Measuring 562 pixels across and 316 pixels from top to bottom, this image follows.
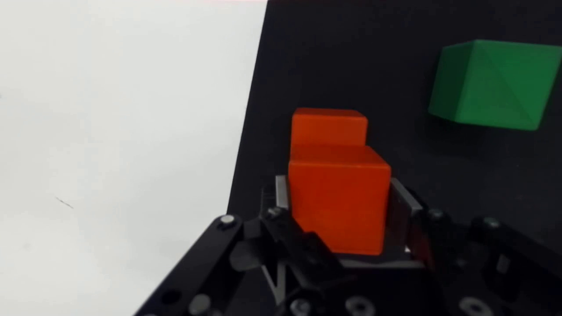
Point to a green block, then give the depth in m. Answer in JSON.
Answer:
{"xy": [505, 84], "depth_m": 0.192}

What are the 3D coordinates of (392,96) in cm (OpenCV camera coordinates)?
(8.9, -5.0, 25.7)

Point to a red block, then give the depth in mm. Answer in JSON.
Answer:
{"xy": [337, 211], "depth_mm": 168}

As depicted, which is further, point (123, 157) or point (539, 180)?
point (123, 157)

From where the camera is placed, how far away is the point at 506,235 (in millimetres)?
117

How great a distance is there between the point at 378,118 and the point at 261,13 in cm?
12.6

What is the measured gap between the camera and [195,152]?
0.963 feet

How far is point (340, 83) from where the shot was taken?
25.9cm

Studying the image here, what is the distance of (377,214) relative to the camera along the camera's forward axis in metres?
0.17

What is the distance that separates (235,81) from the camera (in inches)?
10.68

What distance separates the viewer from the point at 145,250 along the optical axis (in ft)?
1.08

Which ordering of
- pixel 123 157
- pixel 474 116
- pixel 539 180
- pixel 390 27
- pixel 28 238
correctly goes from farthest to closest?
1. pixel 28 238
2. pixel 123 157
3. pixel 539 180
4. pixel 390 27
5. pixel 474 116

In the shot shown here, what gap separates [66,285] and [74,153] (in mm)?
157

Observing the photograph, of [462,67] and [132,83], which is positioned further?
[132,83]

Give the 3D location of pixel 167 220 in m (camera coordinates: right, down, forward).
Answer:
(-0.113, 0.061, 0.317)

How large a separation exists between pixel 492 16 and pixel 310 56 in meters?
0.14

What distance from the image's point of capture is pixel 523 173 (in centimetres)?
26.3

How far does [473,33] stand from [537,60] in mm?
64

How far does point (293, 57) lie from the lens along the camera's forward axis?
0.845ft
